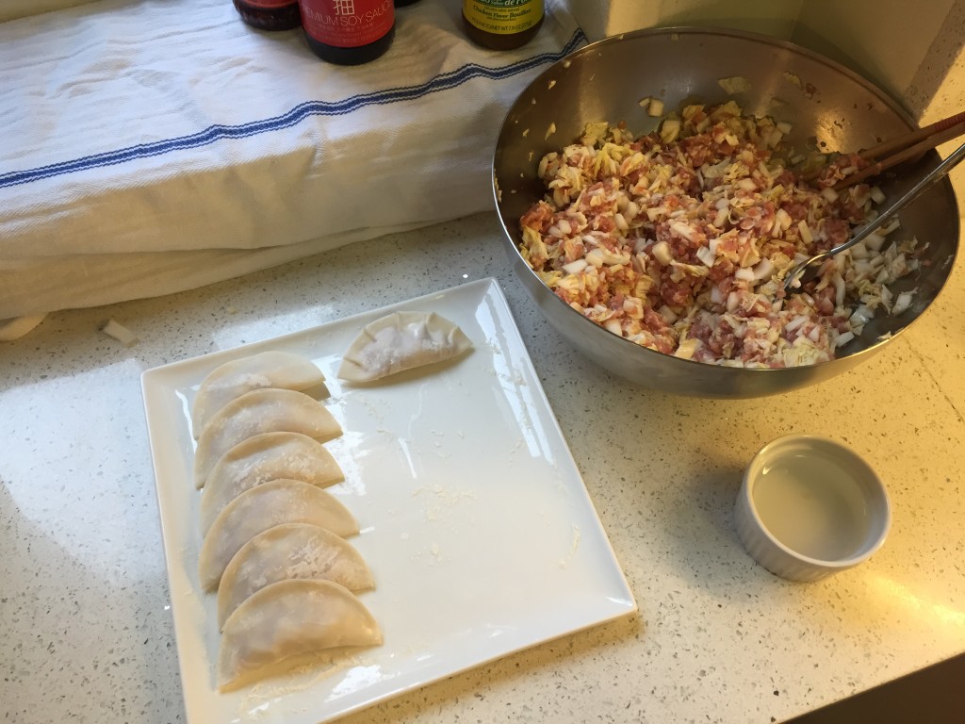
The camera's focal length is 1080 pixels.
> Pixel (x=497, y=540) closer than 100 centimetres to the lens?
yes
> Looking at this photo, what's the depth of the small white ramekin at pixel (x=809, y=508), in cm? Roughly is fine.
63 centimetres
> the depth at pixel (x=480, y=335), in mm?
716 millimetres
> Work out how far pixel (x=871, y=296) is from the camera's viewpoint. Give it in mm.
670 millimetres
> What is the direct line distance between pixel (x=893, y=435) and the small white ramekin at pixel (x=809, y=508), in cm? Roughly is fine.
10 centimetres
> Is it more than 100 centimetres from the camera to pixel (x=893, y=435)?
no
